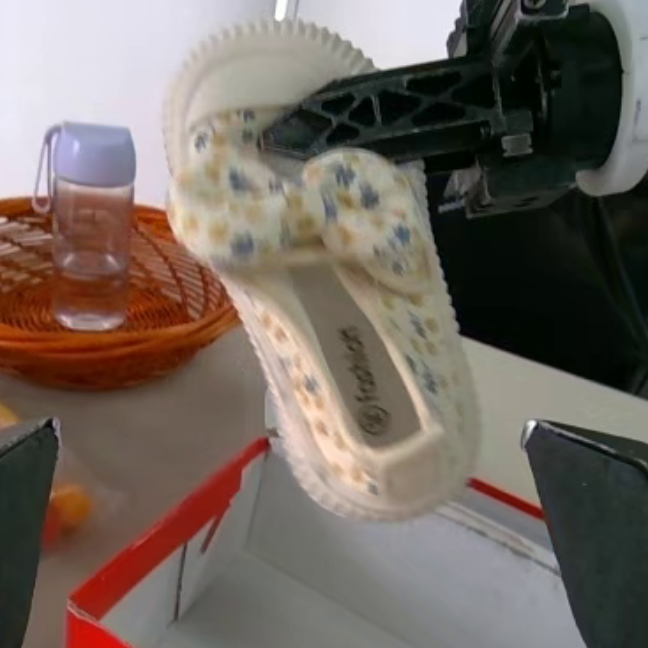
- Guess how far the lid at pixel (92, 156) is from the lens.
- It's roughly 45.1 cm from the lens.
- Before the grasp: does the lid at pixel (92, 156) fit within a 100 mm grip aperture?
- Yes.
